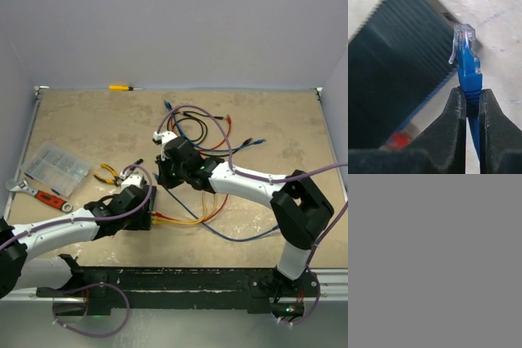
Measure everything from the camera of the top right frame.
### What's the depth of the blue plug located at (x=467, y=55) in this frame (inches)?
5.3 in

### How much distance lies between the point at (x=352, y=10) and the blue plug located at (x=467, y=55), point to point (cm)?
13.7 cm

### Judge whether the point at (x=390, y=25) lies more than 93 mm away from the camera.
yes

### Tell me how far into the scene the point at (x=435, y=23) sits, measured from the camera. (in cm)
19.1 cm

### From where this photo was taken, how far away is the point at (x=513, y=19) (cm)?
19.8 cm

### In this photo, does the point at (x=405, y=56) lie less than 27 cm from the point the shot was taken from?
yes

